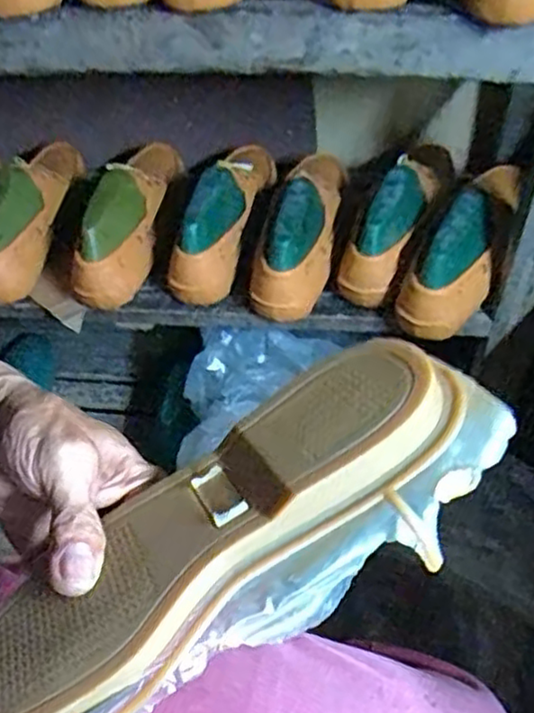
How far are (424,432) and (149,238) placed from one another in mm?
612

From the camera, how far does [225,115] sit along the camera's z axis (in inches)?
43.98

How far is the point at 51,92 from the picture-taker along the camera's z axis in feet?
3.694

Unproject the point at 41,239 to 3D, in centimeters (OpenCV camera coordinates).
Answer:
(-27.2, -13.2, 85.5)

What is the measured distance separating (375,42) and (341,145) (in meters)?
0.469

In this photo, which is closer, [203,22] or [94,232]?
[203,22]

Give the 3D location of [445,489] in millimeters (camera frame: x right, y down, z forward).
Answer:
(71, 54, 275)

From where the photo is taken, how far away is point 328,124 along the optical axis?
107.1 cm

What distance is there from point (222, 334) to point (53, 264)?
0.854 feet

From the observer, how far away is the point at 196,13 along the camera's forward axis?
1.961 feet

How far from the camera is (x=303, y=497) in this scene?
0.274 metres

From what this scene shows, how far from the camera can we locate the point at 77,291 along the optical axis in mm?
798

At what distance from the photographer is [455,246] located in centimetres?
72.8

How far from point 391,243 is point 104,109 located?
581 millimetres

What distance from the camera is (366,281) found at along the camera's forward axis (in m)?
0.769

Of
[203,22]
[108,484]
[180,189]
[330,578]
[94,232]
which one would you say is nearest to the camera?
[330,578]

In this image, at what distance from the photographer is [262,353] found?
845 mm

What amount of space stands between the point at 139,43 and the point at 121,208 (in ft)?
0.693

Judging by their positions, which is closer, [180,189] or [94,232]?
[94,232]

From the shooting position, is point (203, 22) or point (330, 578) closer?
point (330, 578)

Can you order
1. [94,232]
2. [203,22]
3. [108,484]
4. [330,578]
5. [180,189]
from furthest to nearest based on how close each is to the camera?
[180,189], [94,232], [203,22], [108,484], [330,578]

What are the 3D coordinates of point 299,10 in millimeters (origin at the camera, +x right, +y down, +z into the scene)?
(22, -263, 617)
